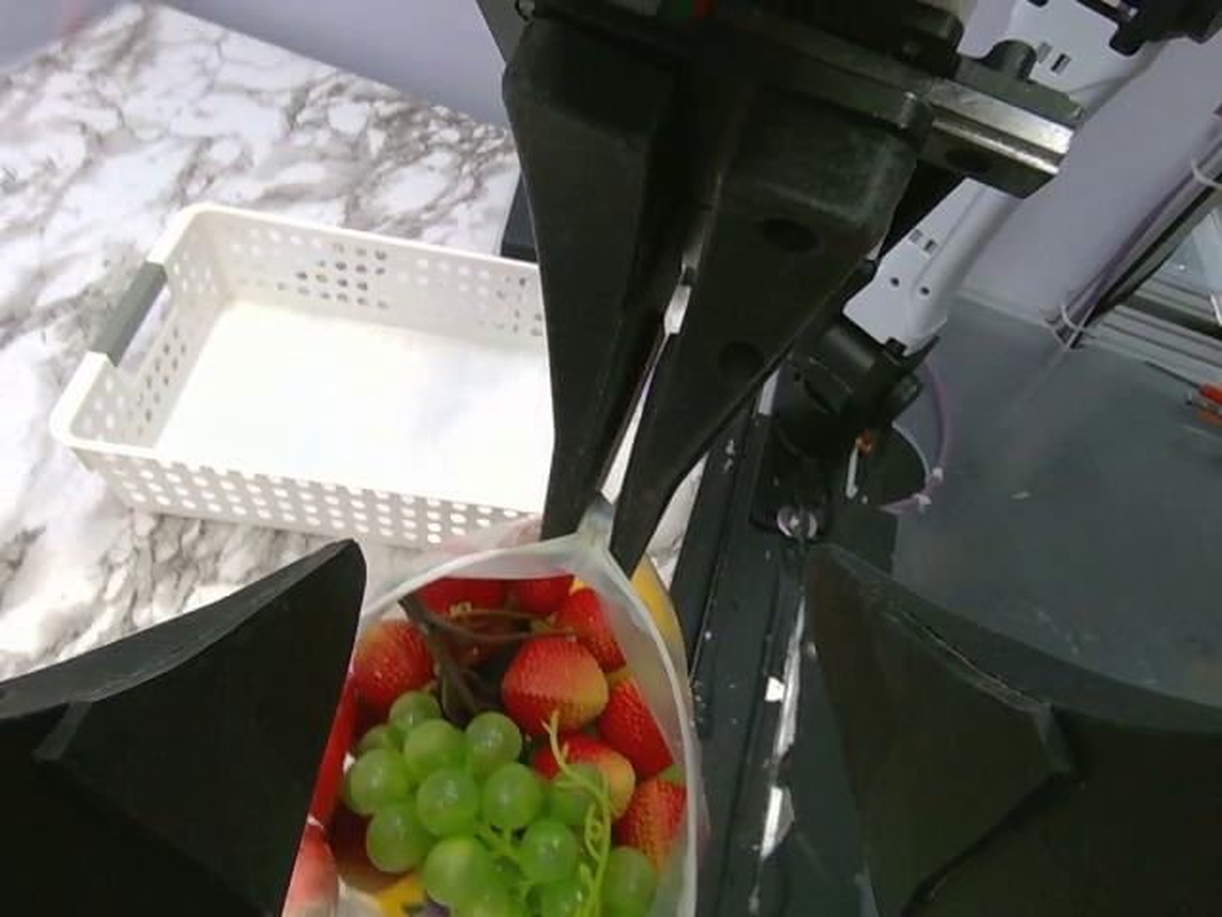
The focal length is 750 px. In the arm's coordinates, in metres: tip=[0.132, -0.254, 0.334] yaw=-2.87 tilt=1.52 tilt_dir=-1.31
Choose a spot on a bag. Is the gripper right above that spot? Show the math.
Bag: pixel (506, 553)
Going straight down, the gripper lands at: (527, 751)
Offset right in the picture ~ -0.016 m
Offset up in the picture ~ 0.019 m
Picture right, in the arm's axes = (cos(yaw), sin(yaw)) = (cos(-2.87), sin(-2.87)) = (-0.963, -0.268)
Picture up, in the arm's axes = (-sin(yaw), cos(yaw)) = (0.268, -0.963)
Move = offset right * picture right + offset up * picture up = -0.016 * (-0.963, -0.268) + 0.019 * (0.268, -0.963) = (0.021, -0.014) m
Target = tip + move = (0.132, -0.254) + (0.021, -0.014) = (0.153, -0.268) m
Distance to move = sqrt(0.021**2 + (-0.014)**2) = 0.025 m
Lined up (within 0.02 m)? 0.025 >= 0.02, so no
